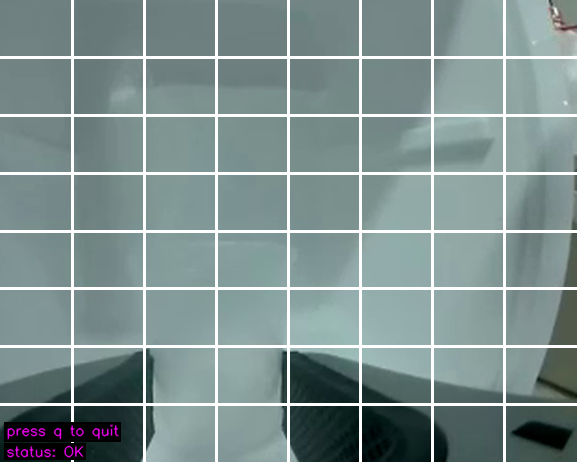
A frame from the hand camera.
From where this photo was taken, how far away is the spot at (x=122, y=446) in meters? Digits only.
0.065
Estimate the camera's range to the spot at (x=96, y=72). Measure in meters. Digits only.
0.154
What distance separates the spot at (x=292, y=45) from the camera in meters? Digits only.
0.219
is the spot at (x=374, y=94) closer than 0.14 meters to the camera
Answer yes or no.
No
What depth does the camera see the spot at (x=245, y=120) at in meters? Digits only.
0.216
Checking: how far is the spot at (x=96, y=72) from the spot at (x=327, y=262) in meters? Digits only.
0.247
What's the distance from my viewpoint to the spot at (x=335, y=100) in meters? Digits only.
0.239
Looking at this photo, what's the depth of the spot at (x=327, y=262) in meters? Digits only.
0.260
